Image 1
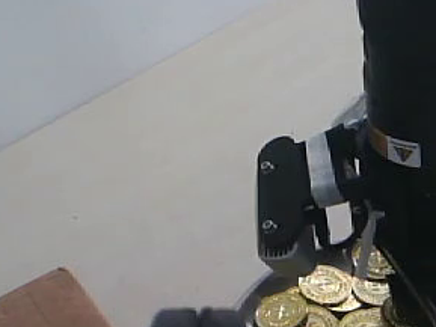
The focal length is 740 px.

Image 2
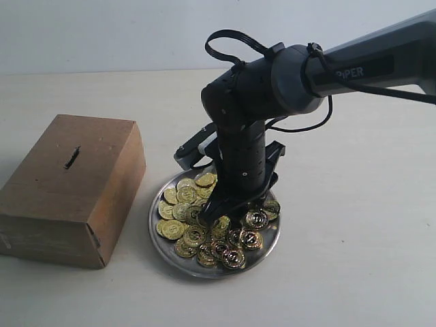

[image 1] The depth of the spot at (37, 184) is 658 mm.
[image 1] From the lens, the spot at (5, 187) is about 664 mm away.
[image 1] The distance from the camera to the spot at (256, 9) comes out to 880 mm.
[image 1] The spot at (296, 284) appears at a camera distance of 492 mm.
